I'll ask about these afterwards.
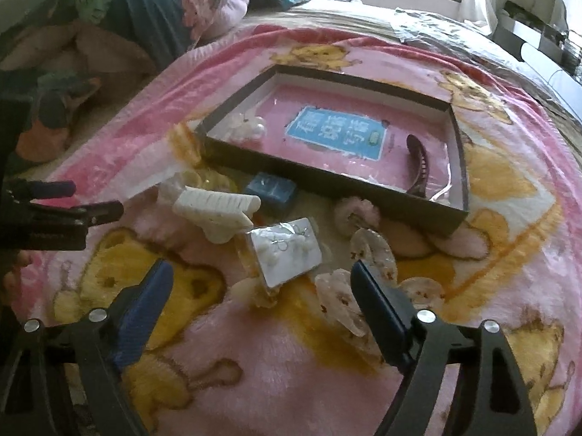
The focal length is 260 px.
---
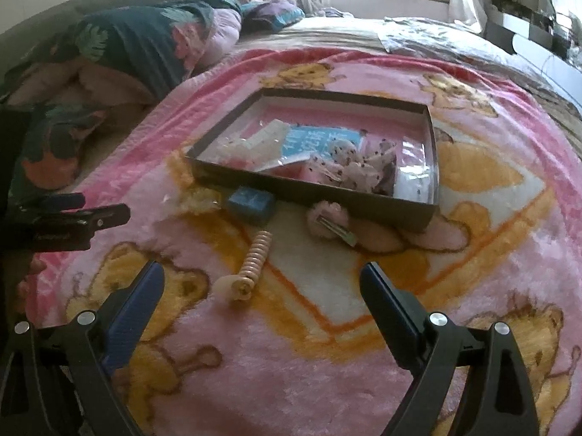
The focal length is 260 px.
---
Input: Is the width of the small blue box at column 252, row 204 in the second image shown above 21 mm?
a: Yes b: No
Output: a
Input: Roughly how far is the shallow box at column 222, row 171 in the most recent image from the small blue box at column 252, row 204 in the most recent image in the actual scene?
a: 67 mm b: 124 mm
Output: a
